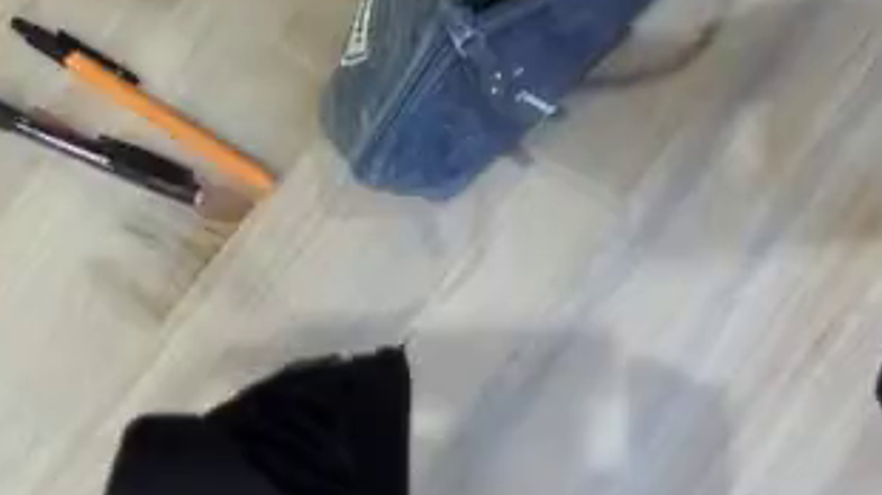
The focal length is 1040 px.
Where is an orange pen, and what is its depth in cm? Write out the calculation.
Location: (89, 64)
Edge pixels: (15, 17), (273, 183)
Apparent size = √((273 − 15)² + (183 − 17)²) = 307 px
Physical size ≈ 14.5 cm
Distance = focal length × physical size / apparent size = 1040 × 14.5 / 307 = 49.1 cm
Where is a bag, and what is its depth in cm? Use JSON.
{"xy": [456, 75], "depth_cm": 40.7}
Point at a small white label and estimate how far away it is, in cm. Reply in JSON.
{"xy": [354, 58], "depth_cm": 45.3}
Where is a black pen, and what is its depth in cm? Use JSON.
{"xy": [126, 160], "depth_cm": 48.0}
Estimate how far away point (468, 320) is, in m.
0.48
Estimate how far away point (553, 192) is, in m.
0.49
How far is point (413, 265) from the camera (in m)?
0.48
